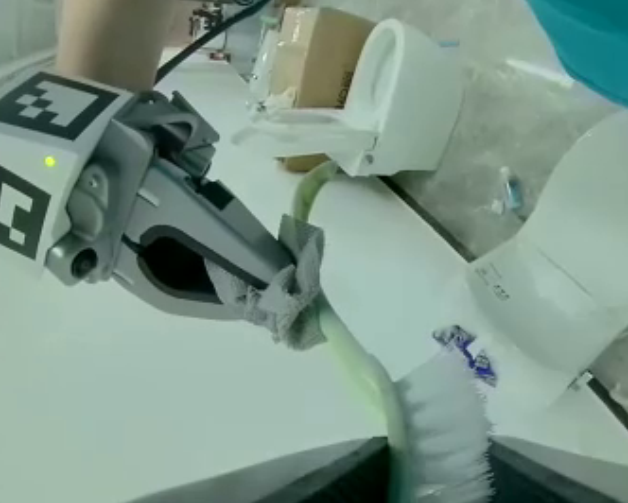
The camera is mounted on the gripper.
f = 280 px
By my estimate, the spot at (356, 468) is 88 mm from the camera.
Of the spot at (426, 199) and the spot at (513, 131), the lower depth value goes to the spot at (513, 131).
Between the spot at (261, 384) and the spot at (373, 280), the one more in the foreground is the spot at (261, 384).
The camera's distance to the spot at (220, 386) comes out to 672 mm.
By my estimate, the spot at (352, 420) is 613 mm from the camera.
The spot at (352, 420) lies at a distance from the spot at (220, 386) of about 327 mm.
